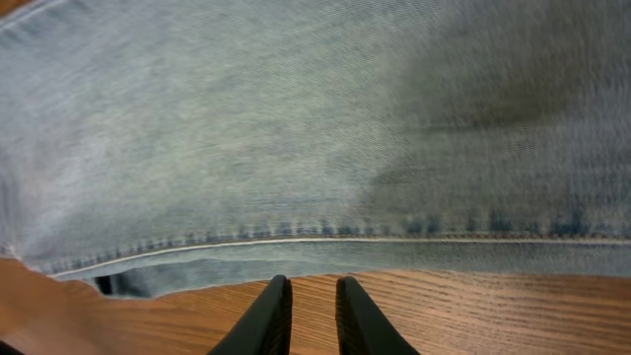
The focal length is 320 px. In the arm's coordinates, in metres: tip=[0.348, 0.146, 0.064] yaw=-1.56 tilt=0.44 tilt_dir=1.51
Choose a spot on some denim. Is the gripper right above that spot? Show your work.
Denim: pixel (295, 128)
Spot straight below the gripper: (378, 194)
Gap right in the picture ≈ -0.046 m
Gap up in the picture ≈ 0.027 m
Picture right, in the arm's axes = (cos(yaw), sin(yaw)) = (cos(-1.56), sin(-1.56)) = (0.011, -1.000)
Picture up, in the arm's axes = (-sin(yaw), cos(yaw)) = (1.000, 0.011)
Move = gap right · picture right + gap up · picture up = -0.046 · (0.011, -1.000) + 0.027 · (1.000, 0.011) = (0.026, 0.046) m
Target = tip + move = (0.348, 0.146) + (0.026, 0.046) = (0.374, 0.192) m
Length of the move = √(0.026² + 0.046²) = 0.053 m
Lined up (within 0.02 m)? 0.053 ≥ 0.02, so no
